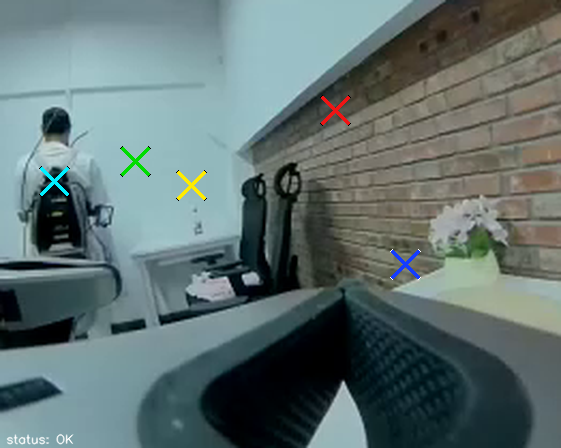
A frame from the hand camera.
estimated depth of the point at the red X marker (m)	1.31
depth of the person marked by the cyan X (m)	1.89
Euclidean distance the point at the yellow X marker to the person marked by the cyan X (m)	1.16
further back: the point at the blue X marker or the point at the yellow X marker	point at the yellow X marker
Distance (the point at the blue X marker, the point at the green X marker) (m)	2.45
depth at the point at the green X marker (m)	2.74
